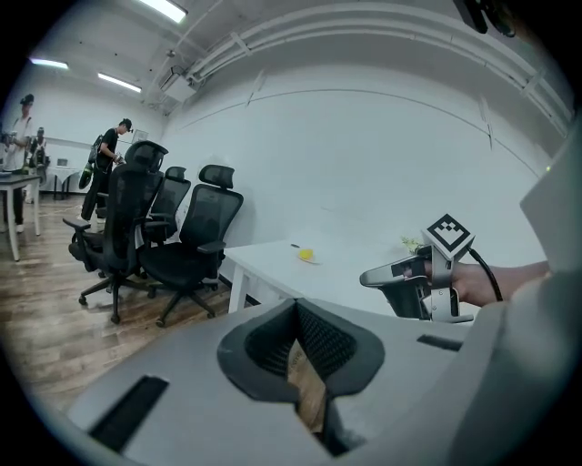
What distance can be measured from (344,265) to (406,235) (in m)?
0.481

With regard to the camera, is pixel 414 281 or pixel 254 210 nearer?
pixel 414 281

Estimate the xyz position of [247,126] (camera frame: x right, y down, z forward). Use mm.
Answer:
(-512, -1200, 1296)

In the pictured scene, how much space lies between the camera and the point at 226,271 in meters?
1.441

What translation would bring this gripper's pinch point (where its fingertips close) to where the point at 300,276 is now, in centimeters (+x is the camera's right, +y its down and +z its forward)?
(2.3, 12.0, 41.5)

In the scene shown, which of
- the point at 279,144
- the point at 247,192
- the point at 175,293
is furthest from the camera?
the point at 247,192

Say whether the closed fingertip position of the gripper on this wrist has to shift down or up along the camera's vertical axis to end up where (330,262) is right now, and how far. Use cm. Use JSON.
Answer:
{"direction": "down", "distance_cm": 13.4}

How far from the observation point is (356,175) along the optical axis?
0.892 meters

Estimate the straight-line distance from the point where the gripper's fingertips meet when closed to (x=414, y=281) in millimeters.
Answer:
197

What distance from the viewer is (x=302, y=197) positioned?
1060mm

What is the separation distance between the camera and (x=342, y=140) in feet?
3.007

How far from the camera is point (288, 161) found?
1.101m

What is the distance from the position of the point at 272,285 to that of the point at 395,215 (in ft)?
2.902

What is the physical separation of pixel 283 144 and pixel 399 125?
3.234ft

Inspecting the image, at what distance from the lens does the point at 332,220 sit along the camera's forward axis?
3.184 ft

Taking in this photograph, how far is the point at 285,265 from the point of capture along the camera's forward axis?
23.23 inches

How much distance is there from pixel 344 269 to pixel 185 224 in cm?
136.3

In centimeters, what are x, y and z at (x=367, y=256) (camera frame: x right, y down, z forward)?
(52.0, 16.6, 87.4)

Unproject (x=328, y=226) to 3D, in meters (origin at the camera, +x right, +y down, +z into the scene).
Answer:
(0.263, -0.044, 0.982)

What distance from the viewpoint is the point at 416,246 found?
625 mm

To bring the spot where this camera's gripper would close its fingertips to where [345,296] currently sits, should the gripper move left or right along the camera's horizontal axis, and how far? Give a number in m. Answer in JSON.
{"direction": "right", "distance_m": 0.180}

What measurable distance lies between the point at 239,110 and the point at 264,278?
6.722ft

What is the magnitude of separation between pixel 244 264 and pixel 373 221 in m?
0.840

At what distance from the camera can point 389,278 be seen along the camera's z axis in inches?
7.37

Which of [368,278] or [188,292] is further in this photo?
[188,292]

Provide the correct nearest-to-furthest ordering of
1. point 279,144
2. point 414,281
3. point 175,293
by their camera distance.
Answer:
1. point 414,281
2. point 175,293
3. point 279,144
